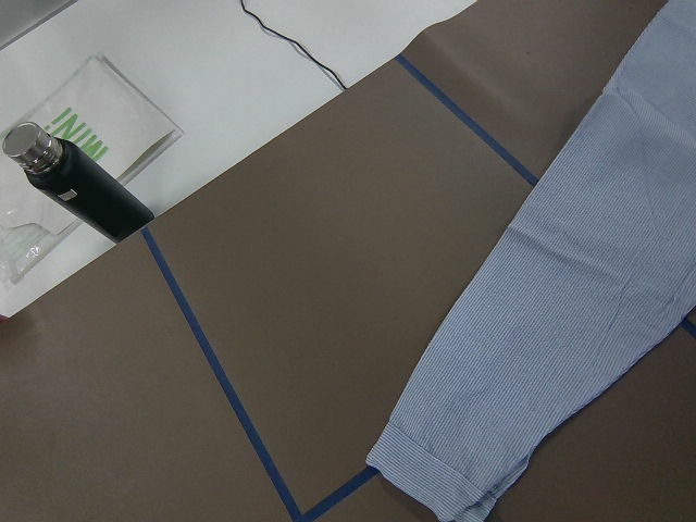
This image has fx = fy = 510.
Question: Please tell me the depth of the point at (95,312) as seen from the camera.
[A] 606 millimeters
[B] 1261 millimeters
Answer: [A] 606 millimeters

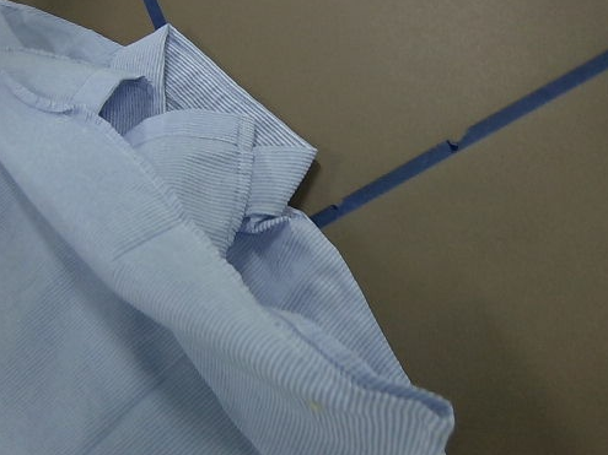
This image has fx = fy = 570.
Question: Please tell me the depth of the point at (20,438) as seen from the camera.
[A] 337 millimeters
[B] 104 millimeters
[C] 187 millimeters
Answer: [A] 337 millimeters

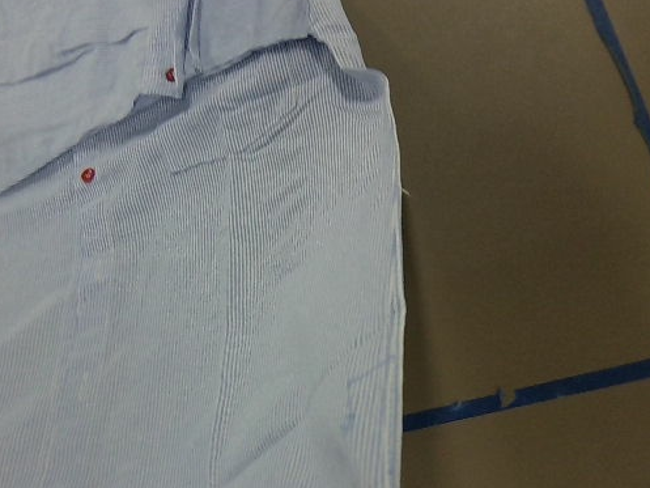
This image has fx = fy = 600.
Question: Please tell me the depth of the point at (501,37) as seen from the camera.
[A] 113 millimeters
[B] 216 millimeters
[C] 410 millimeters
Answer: [C] 410 millimeters

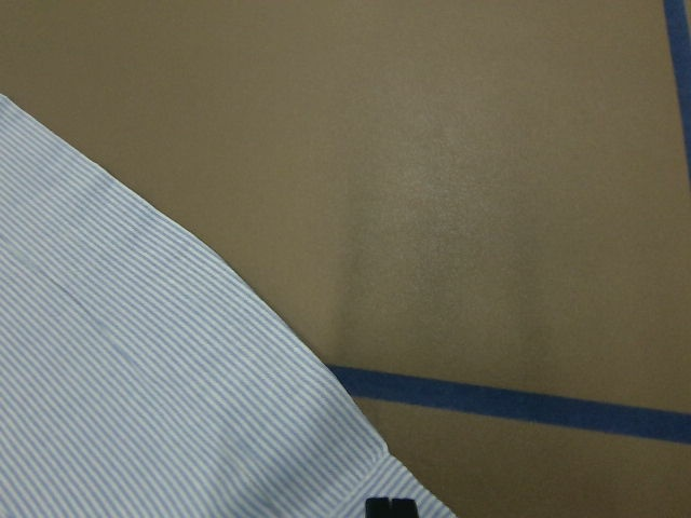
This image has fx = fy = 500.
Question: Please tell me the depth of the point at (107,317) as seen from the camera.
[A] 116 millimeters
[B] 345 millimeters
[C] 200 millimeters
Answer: [C] 200 millimeters

